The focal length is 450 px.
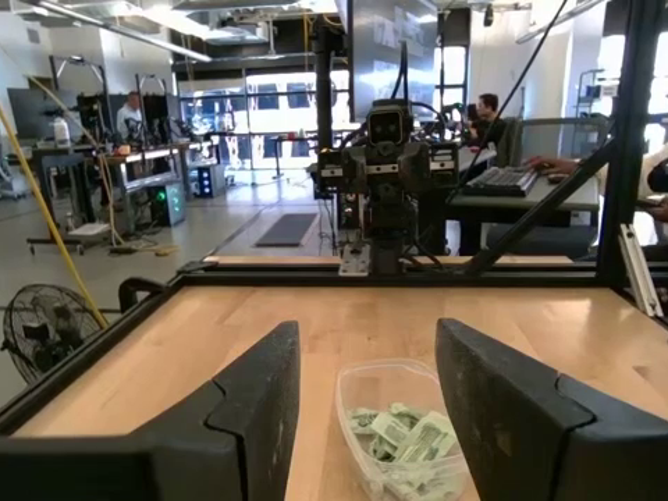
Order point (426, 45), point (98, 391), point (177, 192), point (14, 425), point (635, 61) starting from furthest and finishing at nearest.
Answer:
point (177, 192) → point (426, 45) → point (635, 61) → point (98, 391) → point (14, 425)

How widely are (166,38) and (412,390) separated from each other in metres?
5.889

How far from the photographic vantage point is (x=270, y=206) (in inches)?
209.17

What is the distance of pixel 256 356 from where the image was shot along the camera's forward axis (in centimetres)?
8.3

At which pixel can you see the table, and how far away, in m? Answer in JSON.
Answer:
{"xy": [571, 327], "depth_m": 0.603}

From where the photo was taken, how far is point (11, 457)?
0.034 metres

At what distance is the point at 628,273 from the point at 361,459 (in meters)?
0.558

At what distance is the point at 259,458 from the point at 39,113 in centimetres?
547.7

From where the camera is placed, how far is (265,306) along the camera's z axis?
70.9 centimetres

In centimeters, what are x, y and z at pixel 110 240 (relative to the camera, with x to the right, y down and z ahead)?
(-225.3, -10.5, 447.4)

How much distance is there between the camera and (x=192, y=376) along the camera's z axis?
0.517 metres

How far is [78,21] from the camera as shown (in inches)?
189.15

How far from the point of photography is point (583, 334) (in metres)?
0.580

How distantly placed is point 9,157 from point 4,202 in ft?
2.921

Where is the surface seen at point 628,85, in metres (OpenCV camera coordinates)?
(0.423, -0.237, 0.655)

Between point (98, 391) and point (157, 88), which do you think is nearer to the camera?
point (98, 391)

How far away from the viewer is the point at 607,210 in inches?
28.19

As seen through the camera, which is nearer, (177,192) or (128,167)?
(128,167)
